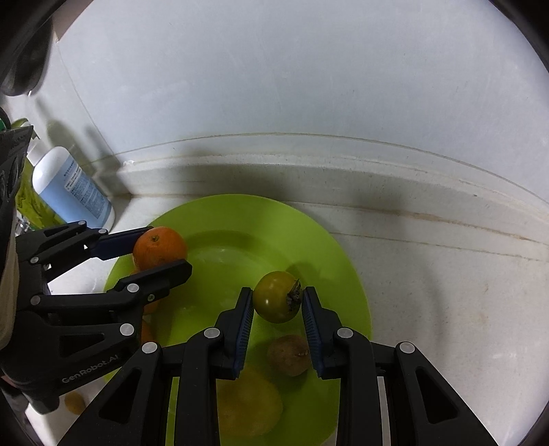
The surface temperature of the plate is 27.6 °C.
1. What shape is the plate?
The plate is round.
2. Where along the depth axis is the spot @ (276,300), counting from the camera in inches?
The depth at the spot @ (276,300) is 4.2 in.
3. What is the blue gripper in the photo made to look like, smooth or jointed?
The gripper is black, not blue, and jointed.
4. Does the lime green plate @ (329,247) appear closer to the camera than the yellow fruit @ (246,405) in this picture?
No.
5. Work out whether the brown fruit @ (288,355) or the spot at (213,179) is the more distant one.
Looking at the brown fruit @ (288,355) and the spot at (213,179), the one further back is the spot at (213,179).
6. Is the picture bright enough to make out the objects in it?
Yes, the scene is well lit and the objects are easy to make out.
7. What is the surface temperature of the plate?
27.6 °C
